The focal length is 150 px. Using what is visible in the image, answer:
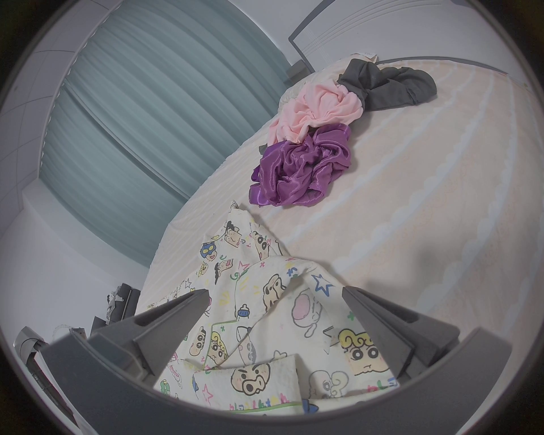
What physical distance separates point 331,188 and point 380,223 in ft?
0.316

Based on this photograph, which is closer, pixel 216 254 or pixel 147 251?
pixel 216 254

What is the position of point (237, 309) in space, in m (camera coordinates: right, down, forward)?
(-0.046, 0.123, 0.175)

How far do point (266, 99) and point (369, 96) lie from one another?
1.299 meters

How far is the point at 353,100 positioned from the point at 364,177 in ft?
0.510

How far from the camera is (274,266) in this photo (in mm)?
171

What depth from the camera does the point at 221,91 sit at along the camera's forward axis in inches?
40.34

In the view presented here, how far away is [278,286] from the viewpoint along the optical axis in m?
0.149

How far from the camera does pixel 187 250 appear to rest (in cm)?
47.6

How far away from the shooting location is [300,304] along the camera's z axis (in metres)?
0.141

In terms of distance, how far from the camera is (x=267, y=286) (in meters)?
0.167

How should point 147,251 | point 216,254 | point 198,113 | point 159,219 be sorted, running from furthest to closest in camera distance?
1. point 147,251
2. point 159,219
3. point 198,113
4. point 216,254

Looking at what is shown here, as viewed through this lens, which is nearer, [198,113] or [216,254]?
[216,254]

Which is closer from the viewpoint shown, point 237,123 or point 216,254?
point 216,254

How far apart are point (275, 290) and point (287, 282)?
0.018 meters

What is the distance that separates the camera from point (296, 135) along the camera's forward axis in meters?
0.256

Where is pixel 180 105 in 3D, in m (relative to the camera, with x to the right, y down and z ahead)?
(-0.827, -1.017, 0.990)

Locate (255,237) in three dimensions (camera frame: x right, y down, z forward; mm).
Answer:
(-24, 31, 223)

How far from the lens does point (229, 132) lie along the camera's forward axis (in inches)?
49.33

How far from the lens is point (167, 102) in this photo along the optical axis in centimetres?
93.6

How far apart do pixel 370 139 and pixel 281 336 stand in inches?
12.76

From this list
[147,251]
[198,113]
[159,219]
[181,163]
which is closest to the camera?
[198,113]

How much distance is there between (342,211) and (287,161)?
0.368 ft
